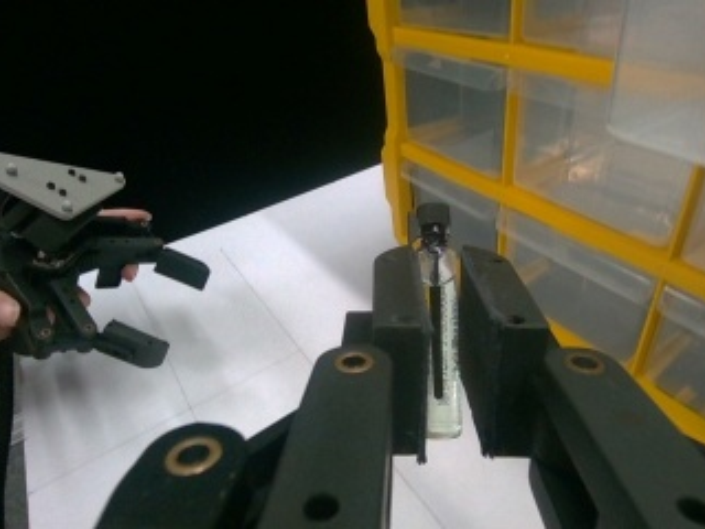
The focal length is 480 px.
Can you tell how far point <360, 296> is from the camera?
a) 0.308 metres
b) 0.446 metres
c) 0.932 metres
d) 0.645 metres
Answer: b
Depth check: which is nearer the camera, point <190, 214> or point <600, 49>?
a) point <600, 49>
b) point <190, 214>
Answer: a
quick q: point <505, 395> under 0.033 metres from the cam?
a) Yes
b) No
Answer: b
